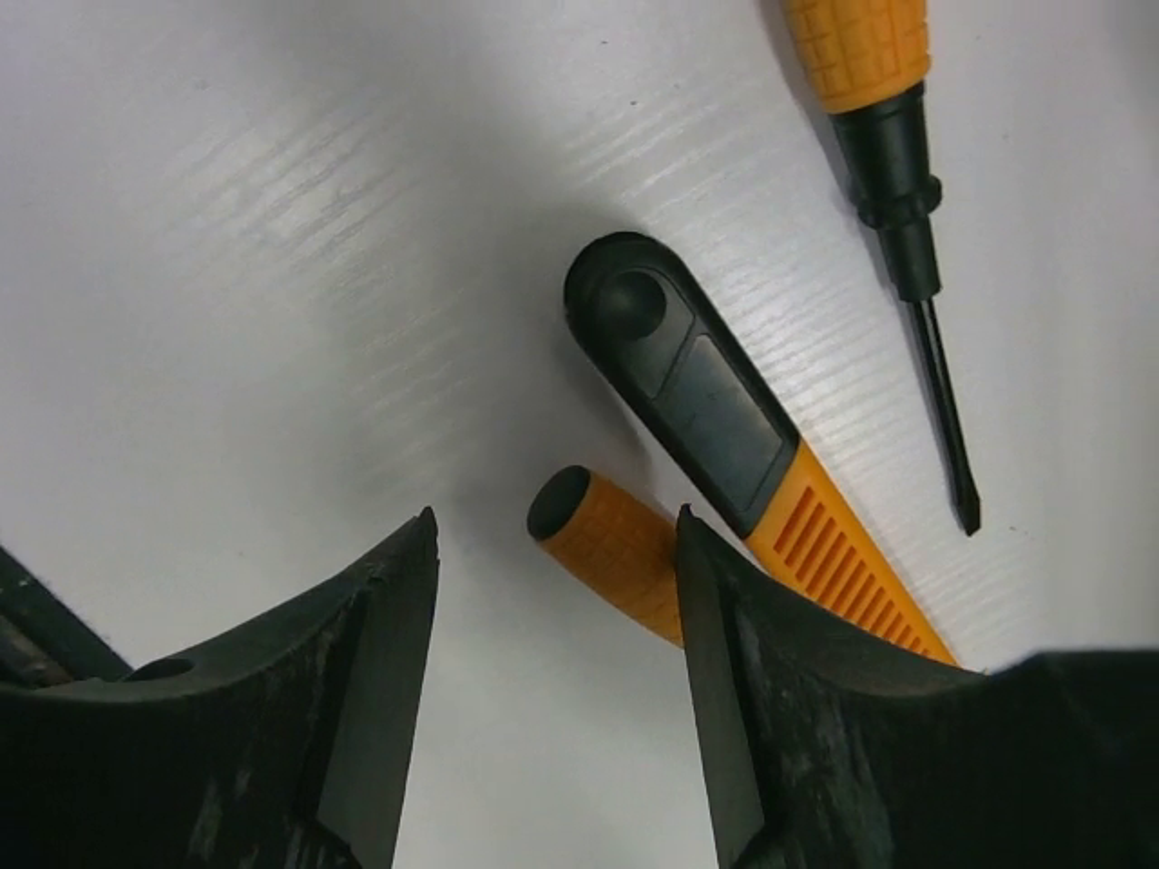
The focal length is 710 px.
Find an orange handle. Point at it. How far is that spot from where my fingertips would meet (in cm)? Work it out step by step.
Where the fingertips would meet: at (555, 532), depth ≈ 14.9 cm
Orange handle: at (616, 554), depth ≈ 15.5 cm
Forward = object depth − fingertip depth = 15.5 − 14.9 = 0.6 cm
Right of the fingertips ≈ 1.3 cm
Down from the fingertips ≈ 0.6 cm
Straight-line distance = √(forward² + right² + down²) = √(0.6² + 1.3² + 0.6²) = 1.6 cm
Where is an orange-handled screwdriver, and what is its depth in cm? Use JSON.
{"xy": [897, 165], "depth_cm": 13.2}
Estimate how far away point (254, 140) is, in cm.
13.3
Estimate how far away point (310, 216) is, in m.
0.139
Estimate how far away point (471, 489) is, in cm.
16.3
